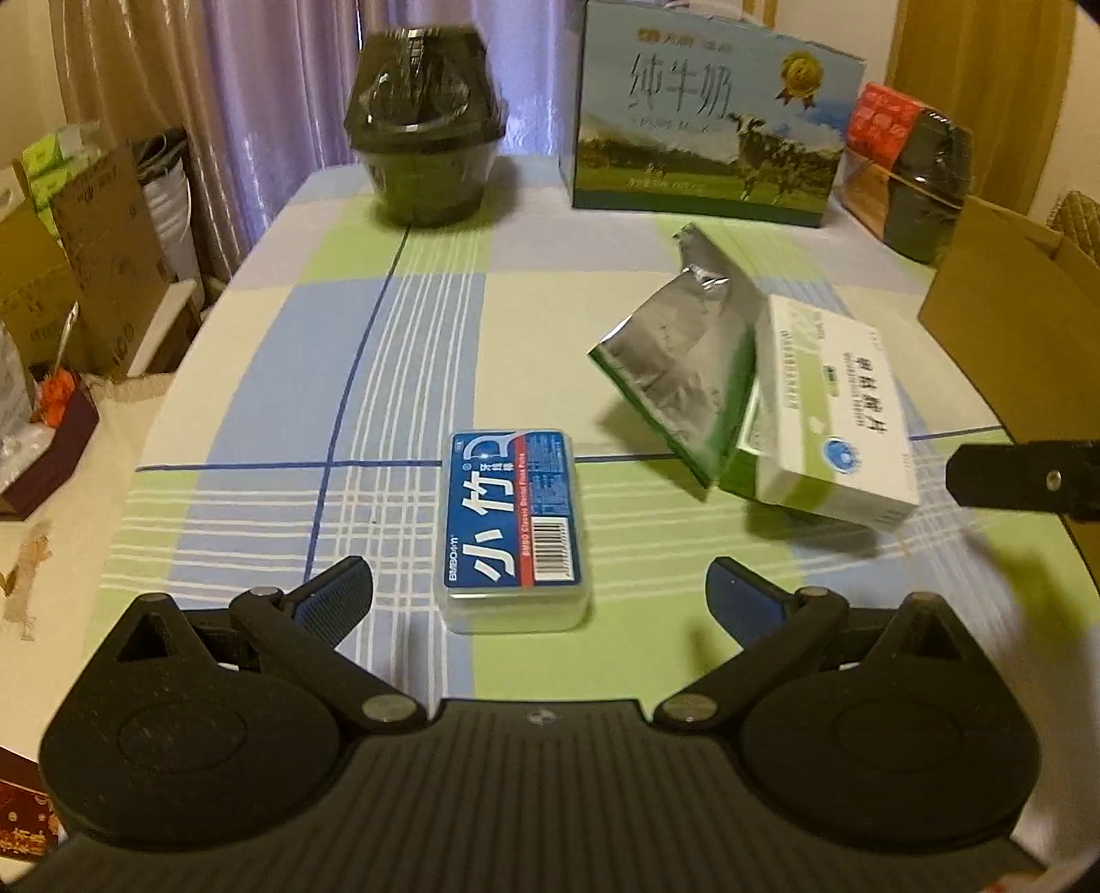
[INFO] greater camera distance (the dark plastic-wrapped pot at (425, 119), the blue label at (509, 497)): the dark plastic-wrapped pot
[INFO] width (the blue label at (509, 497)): 0.048m
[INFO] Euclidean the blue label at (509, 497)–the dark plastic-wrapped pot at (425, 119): 0.289m
